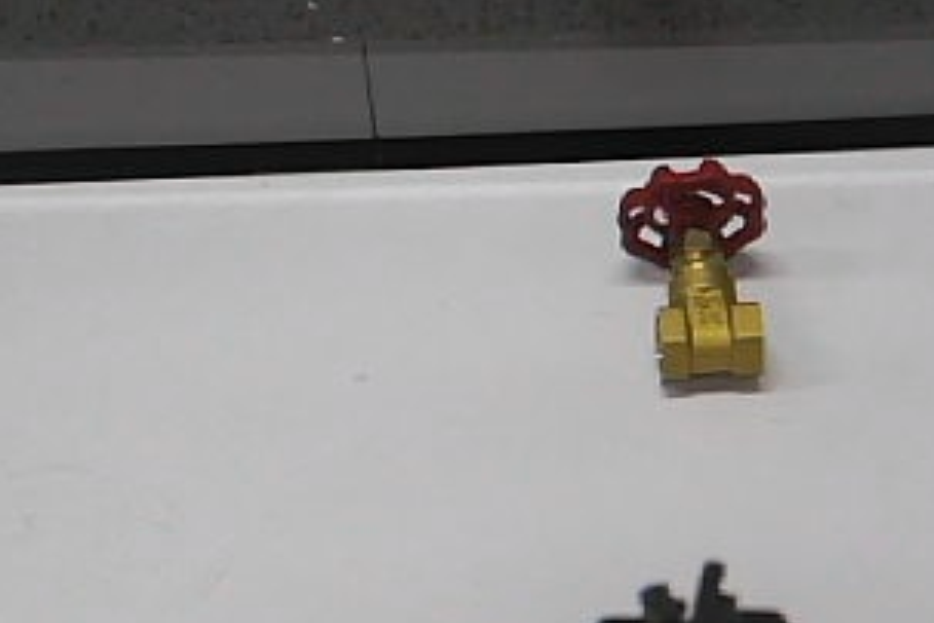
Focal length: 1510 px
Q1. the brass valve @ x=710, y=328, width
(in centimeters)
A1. Around 3.2 centimeters, I'd say.

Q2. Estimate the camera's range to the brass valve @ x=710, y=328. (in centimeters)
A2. Approximately 48.4 centimeters.

